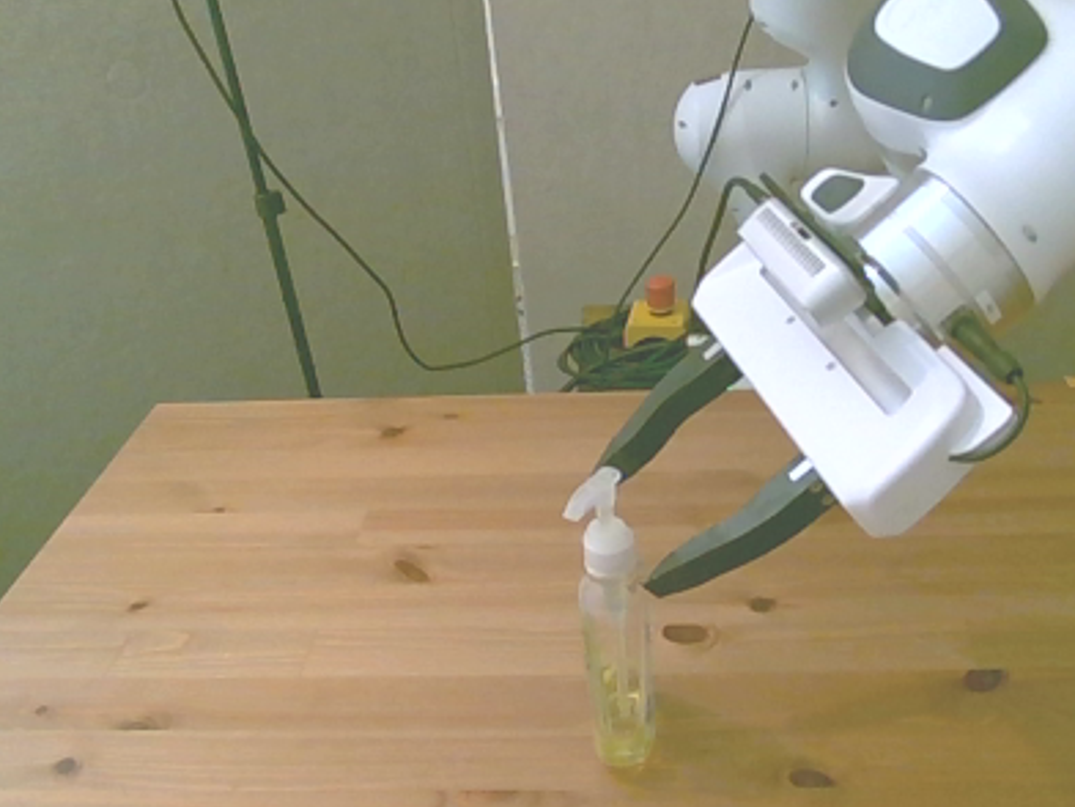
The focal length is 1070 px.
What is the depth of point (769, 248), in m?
0.573
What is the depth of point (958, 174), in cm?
48.3
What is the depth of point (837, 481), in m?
0.468
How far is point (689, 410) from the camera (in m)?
0.575
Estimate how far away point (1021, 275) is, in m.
0.484
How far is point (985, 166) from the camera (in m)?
0.479
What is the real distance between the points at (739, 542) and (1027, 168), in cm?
21.0
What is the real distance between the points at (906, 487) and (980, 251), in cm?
11.2
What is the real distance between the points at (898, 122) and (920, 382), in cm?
14.2
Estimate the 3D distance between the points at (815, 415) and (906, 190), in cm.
11.2
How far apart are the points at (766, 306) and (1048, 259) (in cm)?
13.8
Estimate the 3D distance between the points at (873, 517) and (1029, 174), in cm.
16.6
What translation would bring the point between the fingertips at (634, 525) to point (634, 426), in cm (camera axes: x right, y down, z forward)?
0.0, -5.2, 2.2
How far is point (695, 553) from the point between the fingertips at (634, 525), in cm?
5.7
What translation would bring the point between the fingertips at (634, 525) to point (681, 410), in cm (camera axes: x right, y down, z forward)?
2.5, -6.1, 1.7
